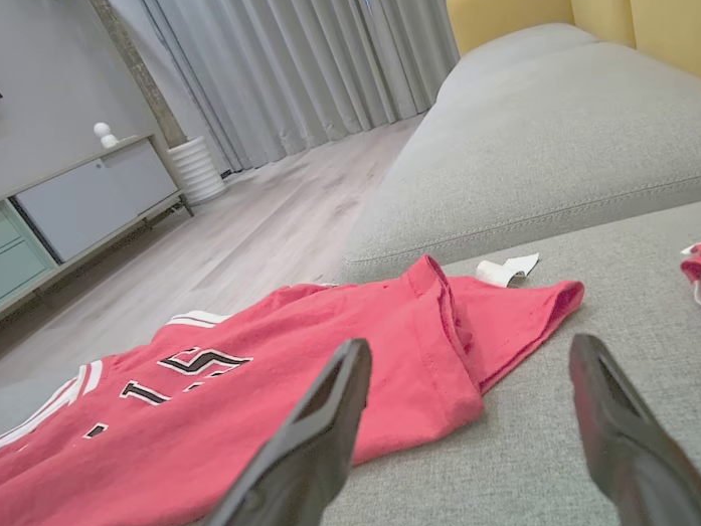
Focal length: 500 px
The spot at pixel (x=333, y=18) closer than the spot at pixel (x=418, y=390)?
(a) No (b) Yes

a

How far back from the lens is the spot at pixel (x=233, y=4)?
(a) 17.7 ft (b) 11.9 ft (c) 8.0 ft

b

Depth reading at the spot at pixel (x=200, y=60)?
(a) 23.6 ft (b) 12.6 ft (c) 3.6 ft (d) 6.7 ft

b

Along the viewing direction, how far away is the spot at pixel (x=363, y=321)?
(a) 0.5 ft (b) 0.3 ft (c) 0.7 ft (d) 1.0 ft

d

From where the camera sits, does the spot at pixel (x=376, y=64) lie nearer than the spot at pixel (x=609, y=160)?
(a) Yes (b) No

b

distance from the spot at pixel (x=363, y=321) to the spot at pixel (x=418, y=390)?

0.3 ft.

